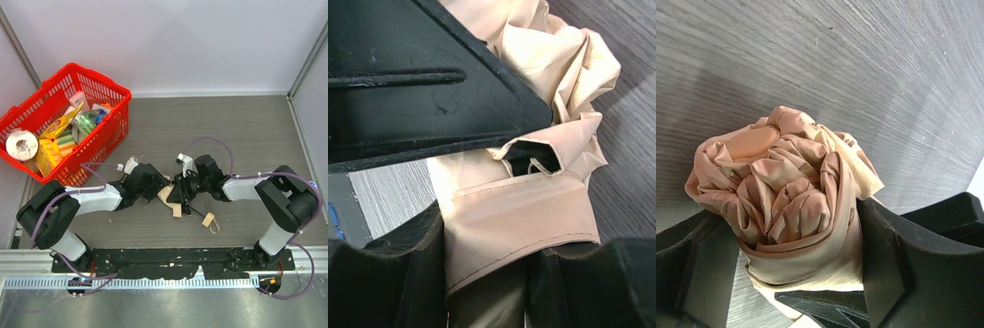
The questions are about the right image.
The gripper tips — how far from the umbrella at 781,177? Approximately 5.0 cm.
